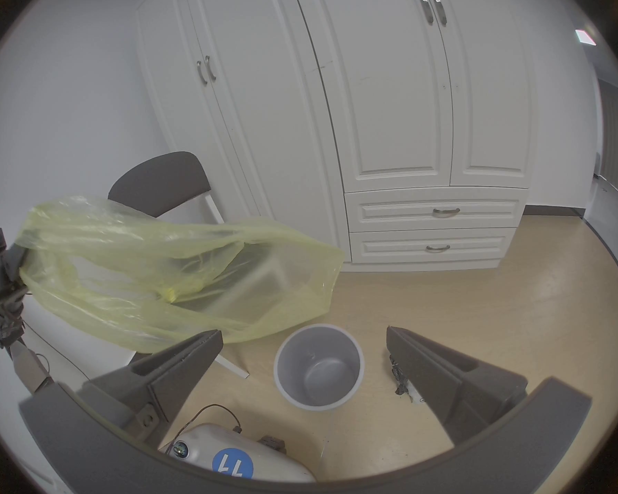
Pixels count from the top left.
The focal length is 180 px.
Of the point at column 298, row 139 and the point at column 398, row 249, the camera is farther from the point at column 398, row 249.
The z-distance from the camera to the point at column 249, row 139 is six hundred millimetres.
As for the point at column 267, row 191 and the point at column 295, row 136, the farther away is the point at column 267, row 191.
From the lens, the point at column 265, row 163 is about six hundred fifty-four millimetres away.
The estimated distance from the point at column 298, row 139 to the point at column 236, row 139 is two hundred fifty-nine millimetres.
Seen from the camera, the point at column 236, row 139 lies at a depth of six hundred seven millimetres.
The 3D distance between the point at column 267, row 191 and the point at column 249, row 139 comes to two hundred twenty-six millimetres.
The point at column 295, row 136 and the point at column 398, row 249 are six hundred twenty-nine millimetres apart.
